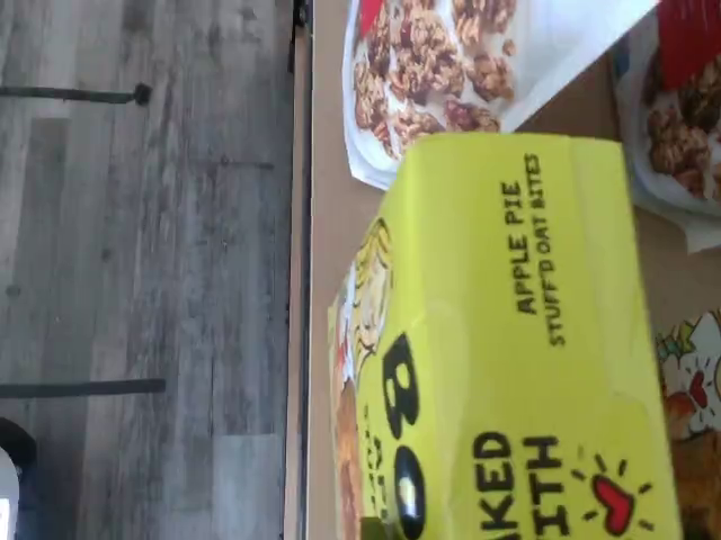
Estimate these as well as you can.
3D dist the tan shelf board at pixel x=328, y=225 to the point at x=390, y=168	3.9 centimeters
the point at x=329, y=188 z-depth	30.2 centimeters
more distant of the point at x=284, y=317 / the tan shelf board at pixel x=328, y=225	the point at x=284, y=317
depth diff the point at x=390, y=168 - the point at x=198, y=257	-75.1 centimeters
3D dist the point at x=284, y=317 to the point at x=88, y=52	54.4 centimeters
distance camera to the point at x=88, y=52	110.7 centimeters
